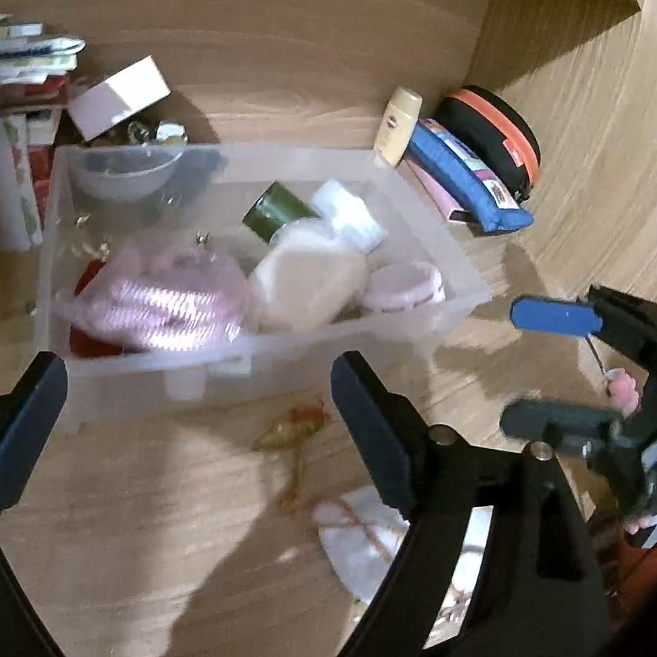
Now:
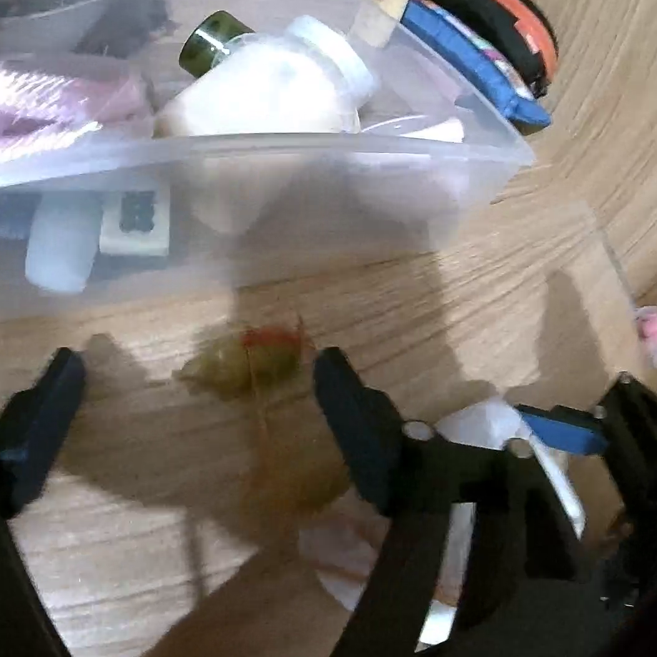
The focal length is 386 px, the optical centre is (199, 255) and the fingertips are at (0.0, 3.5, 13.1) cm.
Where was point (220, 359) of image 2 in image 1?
[279, 431]
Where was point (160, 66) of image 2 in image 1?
[216, 206]
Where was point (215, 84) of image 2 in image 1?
[281, 268]
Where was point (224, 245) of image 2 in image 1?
[282, 366]
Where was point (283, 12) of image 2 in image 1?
[316, 174]
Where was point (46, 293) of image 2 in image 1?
[175, 401]
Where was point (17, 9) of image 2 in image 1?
[112, 161]
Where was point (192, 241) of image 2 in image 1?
[263, 366]
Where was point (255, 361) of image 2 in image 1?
[298, 430]
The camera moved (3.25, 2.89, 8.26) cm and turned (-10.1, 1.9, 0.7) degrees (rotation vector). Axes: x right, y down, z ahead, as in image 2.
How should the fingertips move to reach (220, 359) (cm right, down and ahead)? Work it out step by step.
Same point in image 1: (279, 431)
Lens distortion: too large to triangulate
Depth by eye: about 12.0 cm
Right of the camera = (x - centre x) * depth / focal length = (220 - 199) * 12.0 / 386 = 0.7 cm
Down from the camera = (y - centre y) * depth / focal length = (359 - 255) * 12.0 / 386 = 3.2 cm
From the fingertips = (right, down, depth) - fingertips = (0.7, 3.2, 12.0) - (0.0, 3.5, 13.1) = (0.7, -0.3, -1.1) cm
Between the fingers? yes
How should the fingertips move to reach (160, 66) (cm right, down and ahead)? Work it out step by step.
Same point in image 1: (216, 206)
Lens distortion: too large to triangulate
Depth by eye: about 22.0 cm
Right of the camera: about -2.5 cm
Down from the camera: about -11.9 cm
From the fingertips = (right, down, depth) - fingertips = (-2.5, -11.9, 22.0) - (0.0, 3.5, 13.1) = (-2.5, -15.4, 8.9) cm
Between the fingers? no
